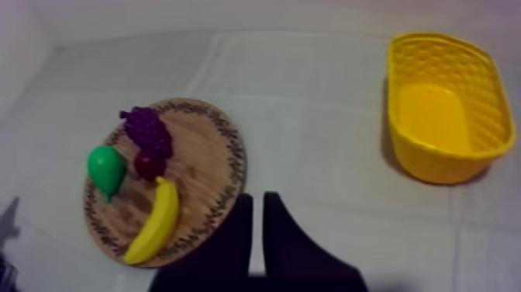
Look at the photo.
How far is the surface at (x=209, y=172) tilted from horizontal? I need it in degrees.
9
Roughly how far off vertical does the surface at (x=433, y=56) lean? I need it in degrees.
11
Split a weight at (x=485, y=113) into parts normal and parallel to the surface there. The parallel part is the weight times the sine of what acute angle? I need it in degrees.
76
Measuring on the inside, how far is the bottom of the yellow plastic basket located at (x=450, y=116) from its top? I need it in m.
0.100
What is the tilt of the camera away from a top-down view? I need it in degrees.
34
